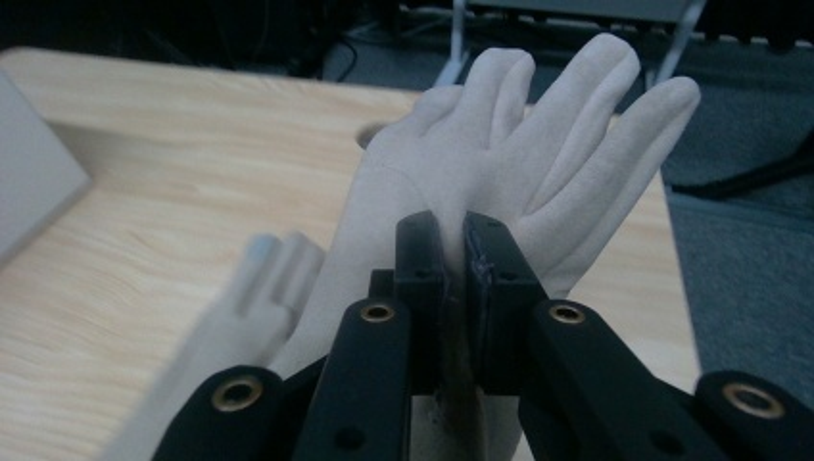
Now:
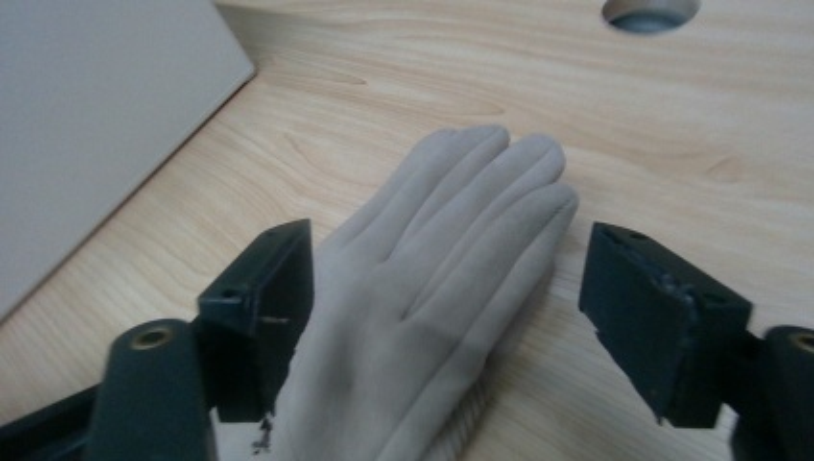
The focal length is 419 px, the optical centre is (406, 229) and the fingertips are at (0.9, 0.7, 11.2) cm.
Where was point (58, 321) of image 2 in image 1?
out of view
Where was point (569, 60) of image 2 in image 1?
[339, 169]
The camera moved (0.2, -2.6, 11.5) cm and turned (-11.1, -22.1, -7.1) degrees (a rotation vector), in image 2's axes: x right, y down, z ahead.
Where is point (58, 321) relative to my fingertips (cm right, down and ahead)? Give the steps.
Match in image 1: out of view, so can't triangulate
Estimated depth ≈ 23.2 cm
Right of the camera ≈ -19.5 cm
Down from the camera ≈ 5.1 cm
Offset = (right, down, depth) − fingertips = (-19.5, 5.1, 23.2) − (0.9, 0.7, 11.2) = (-20.4, 4.4, 12.0) cm
Would closing now pinch that exact spot? no
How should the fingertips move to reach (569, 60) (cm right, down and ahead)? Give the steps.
Match in image 1: (339, 169)
Lens distortion: small
Without the rotation = (339, 169) rotated by (11.1, 22.1, 7.1) degrees = (518, 82)
Parallax in x = 518 − 569 = -51 px
Pixels from centre = 518 − 406 = 112 px
Depth = (focal length × move right − pixels from centre × move ahead) / parallax = (419 × 0.2 − 112 × 11.5) / (-51) = (83.8 − 1288) / (-51) = -1204.2 / (-51) = 23.6 cm
Right of the camera ≈ 9.3 cm
Down from the camera ≈ -9.7 cm
Offset = (right, down, depth) − fingertips = (9.3, -9.7, 23.6) − (0.9, 0.7, 11.2) = (8.4, -10.4, 12.4) cm
Would closing now pinch that exact spot? no
